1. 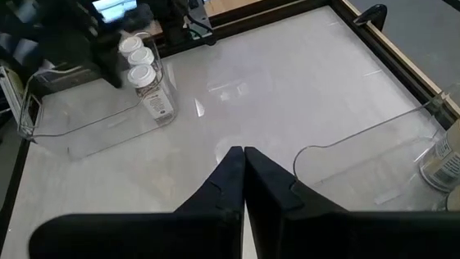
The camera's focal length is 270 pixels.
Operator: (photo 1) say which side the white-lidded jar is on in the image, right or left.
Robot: Left
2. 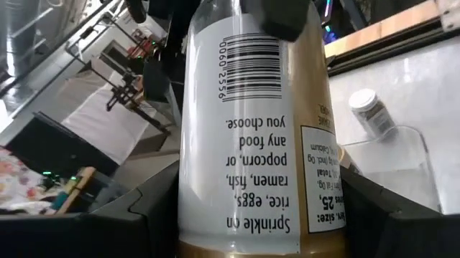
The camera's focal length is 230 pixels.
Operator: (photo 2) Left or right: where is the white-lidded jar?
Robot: Right
